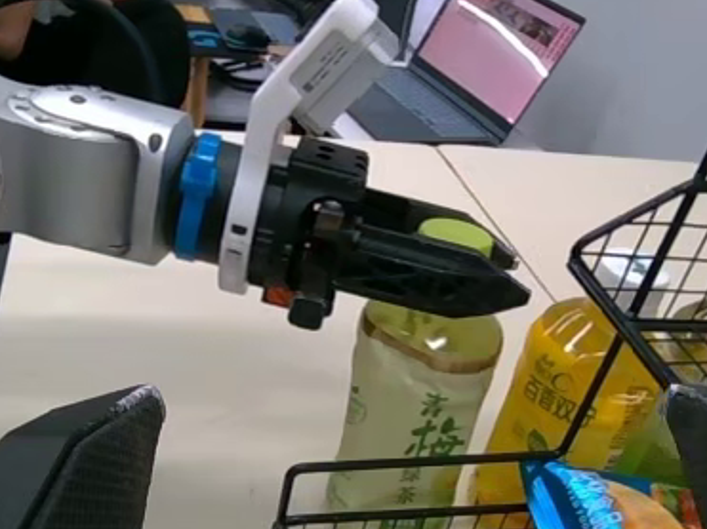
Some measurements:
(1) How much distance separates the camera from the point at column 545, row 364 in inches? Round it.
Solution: 13 in.
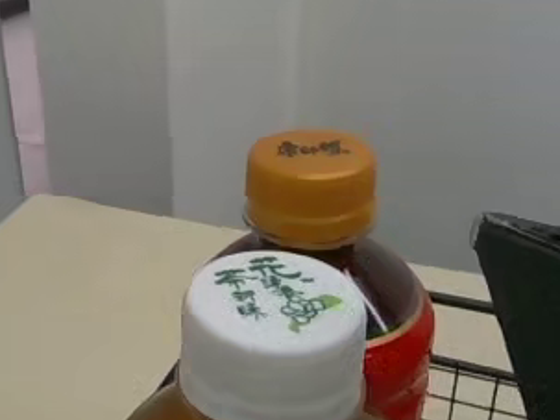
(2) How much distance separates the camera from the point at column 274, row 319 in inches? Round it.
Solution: 4 in.
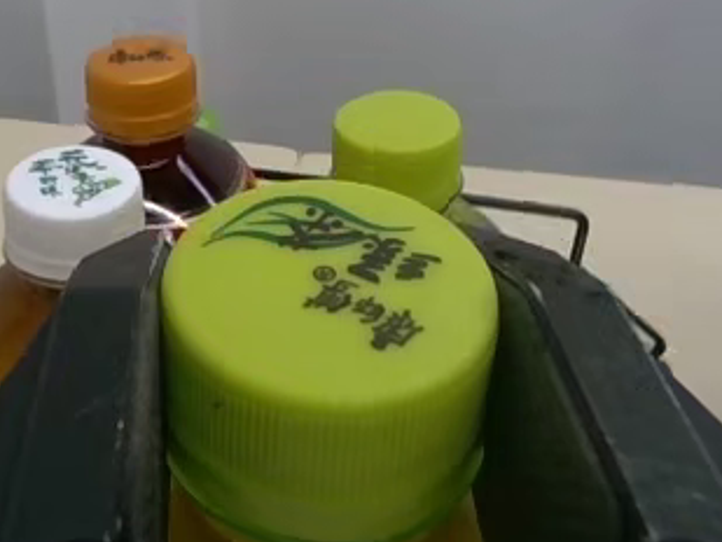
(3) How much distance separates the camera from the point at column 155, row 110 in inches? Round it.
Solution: 9 in.
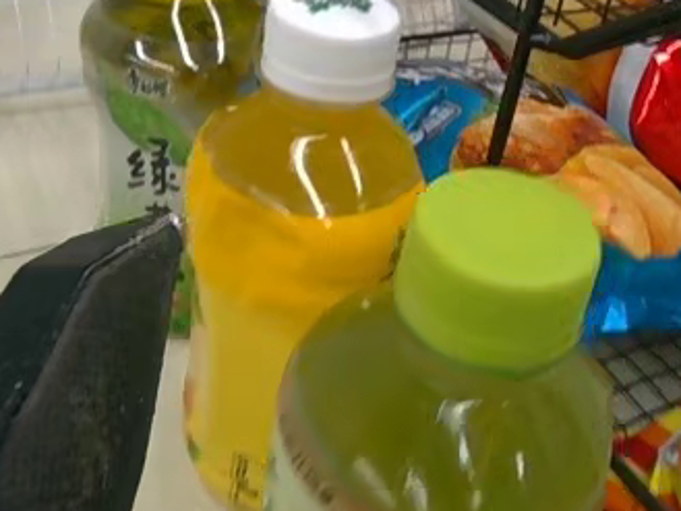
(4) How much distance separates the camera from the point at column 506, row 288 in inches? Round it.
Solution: 5 in.
